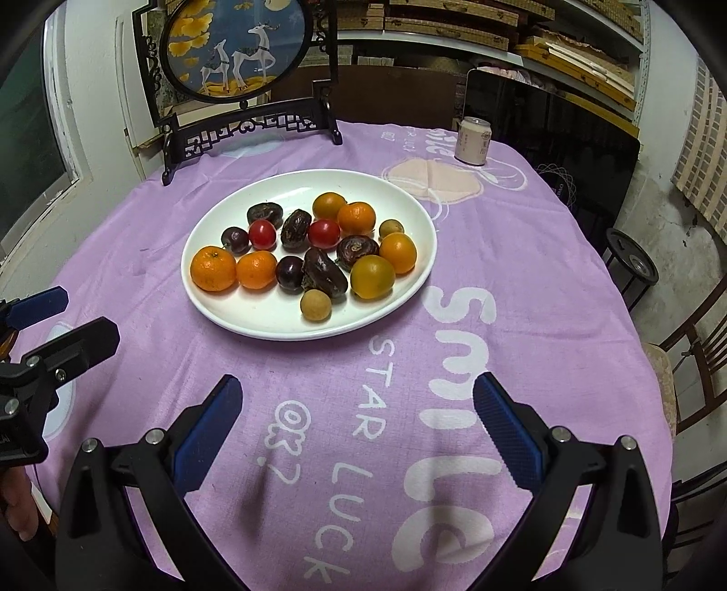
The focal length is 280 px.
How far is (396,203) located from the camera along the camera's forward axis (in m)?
0.311

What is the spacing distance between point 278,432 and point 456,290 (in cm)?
19.7

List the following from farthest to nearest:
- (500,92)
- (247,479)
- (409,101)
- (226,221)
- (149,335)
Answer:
1. (409,101)
2. (500,92)
3. (226,221)
4. (149,335)
5. (247,479)

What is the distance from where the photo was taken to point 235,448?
0.160 meters

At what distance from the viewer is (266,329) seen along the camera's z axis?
21.6cm

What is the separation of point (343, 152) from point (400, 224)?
0.975 feet

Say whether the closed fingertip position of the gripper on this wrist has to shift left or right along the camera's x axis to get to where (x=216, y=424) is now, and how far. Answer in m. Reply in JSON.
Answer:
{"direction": "left", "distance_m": 0.053}

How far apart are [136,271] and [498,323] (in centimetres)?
40.9

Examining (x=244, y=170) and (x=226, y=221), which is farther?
(x=244, y=170)

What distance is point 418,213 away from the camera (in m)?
0.287

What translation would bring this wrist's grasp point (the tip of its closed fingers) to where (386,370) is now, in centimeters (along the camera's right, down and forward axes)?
(1.9, 1.9, 7.6)

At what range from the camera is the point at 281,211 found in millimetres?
298

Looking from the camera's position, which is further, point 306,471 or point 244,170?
point 244,170

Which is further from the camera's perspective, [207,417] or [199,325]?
[199,325]

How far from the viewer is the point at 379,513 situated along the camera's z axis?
13.7 cm

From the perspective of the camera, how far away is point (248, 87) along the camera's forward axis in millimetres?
414

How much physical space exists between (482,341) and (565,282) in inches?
5.97

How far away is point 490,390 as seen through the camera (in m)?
0.094

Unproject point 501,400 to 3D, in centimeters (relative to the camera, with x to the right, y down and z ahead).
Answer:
(5.0, 3.7, 8.5)

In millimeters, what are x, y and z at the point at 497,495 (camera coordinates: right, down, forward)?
(92, 134, 136)

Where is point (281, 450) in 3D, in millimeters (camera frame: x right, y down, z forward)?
(-53, 104, 163)

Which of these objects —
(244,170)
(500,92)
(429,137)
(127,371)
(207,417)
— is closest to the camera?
(207,417)

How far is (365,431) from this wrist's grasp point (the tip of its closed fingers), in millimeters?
70

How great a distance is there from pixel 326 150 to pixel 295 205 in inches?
9.30

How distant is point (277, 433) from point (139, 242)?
34.3 centimetres

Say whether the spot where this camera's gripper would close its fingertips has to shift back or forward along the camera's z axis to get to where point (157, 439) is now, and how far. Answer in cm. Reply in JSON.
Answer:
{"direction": "back", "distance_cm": 7.0}

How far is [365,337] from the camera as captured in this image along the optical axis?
0.224m
